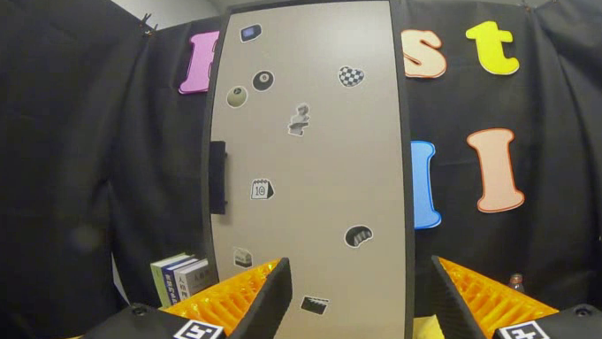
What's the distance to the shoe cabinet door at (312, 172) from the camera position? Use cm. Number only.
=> 49.1
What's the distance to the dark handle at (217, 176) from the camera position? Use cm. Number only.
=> 52.0
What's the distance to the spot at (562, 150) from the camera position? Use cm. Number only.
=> 70.2
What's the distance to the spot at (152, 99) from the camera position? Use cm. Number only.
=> 117.5
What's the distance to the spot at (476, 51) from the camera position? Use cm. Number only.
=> 87.2
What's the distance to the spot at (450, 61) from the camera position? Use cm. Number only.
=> 90.8
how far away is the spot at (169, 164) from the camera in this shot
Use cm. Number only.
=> 113.6
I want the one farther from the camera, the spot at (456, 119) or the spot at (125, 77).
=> spot at (125, 77)
